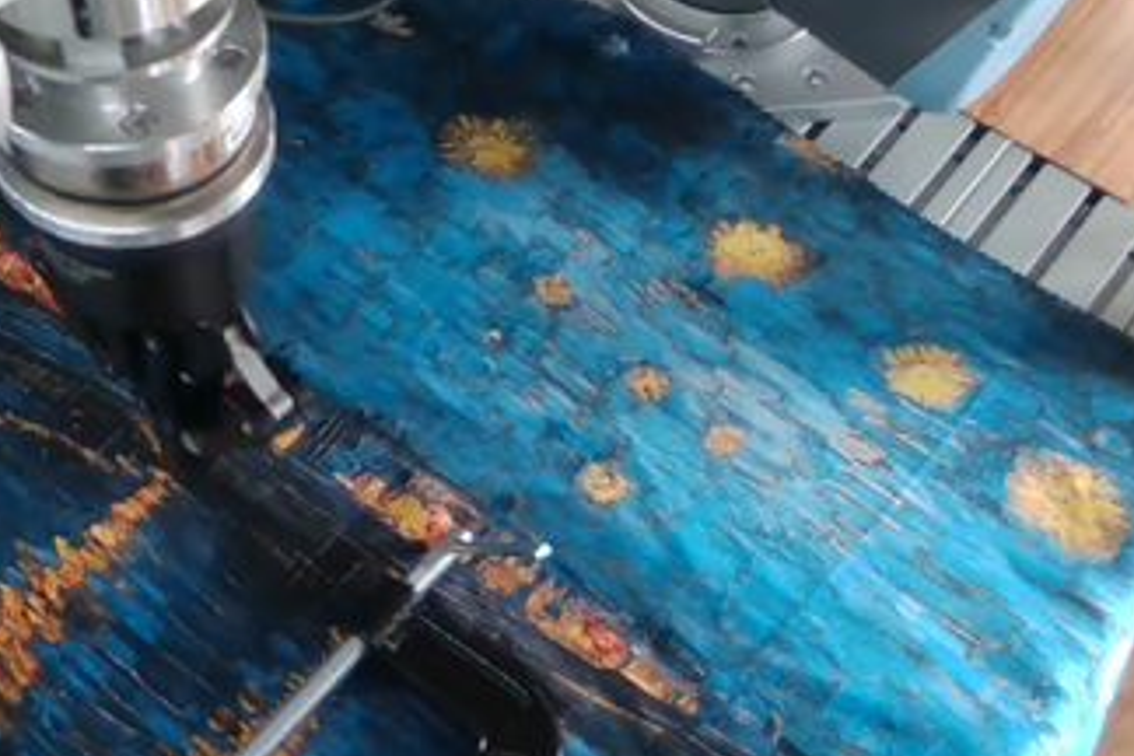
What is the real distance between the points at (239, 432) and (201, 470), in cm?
7.6
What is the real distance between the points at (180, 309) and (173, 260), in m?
0.023
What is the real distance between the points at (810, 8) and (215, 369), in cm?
52.8
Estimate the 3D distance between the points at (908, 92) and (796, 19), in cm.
8.1
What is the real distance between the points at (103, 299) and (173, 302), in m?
0.022
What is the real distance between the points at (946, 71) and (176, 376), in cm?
51.5
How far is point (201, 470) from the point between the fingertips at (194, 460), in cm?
2.0
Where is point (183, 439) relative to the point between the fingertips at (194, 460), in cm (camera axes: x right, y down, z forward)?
-0.1, -0.8, -2.9
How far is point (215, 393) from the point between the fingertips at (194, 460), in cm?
5.3
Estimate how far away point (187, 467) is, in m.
0.639
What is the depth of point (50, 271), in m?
0.528
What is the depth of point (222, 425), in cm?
57.2
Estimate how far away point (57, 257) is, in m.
0.515
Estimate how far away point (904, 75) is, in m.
0.898
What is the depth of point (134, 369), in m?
0.593
